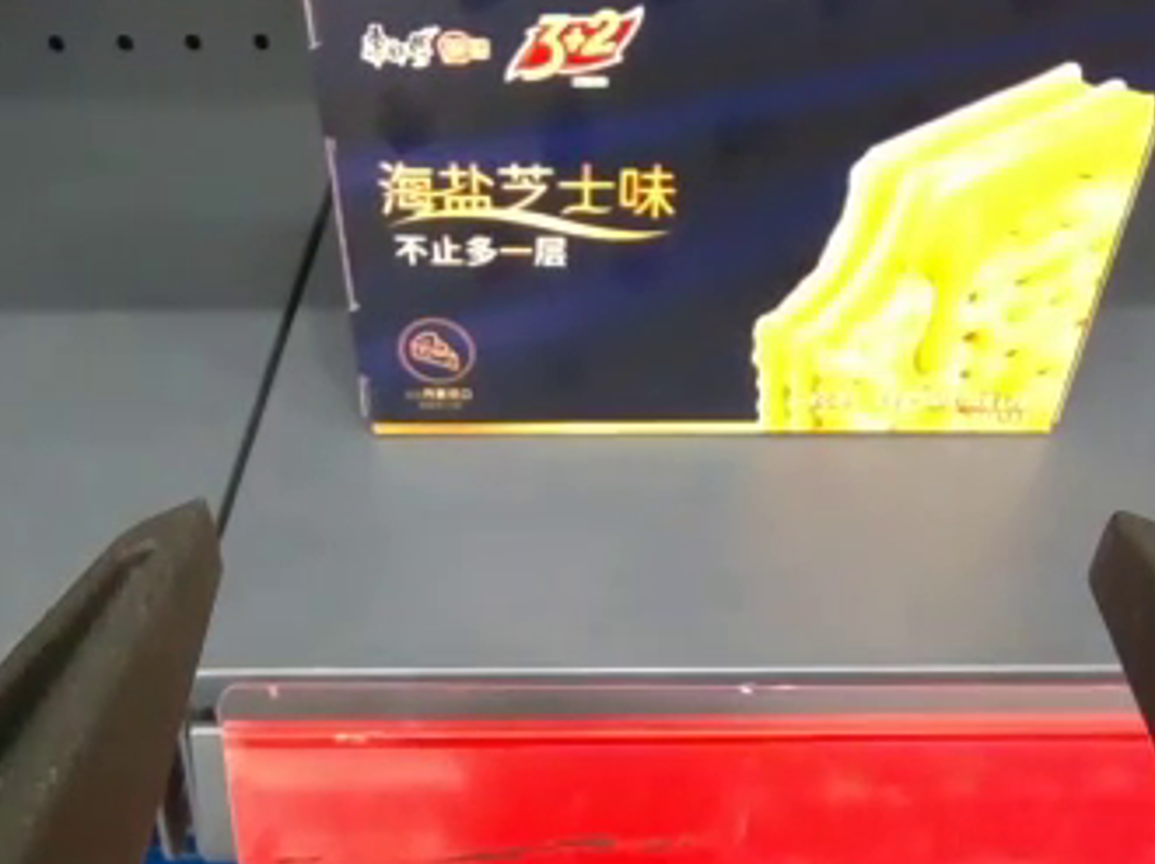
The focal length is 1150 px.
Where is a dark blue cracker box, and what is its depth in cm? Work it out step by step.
Pixel: (740, 176)
Edges: (334, 192), (1135, 192)
Size in the image = 1135 − 334 = 801 px
True size ≈ 16.8 cm
Depth = focal length × true size / size in the image = 1150 × 16.8 / 801 = 24.1 cm
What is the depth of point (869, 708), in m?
0.223
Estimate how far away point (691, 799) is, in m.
0.227
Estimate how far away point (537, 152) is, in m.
0.235
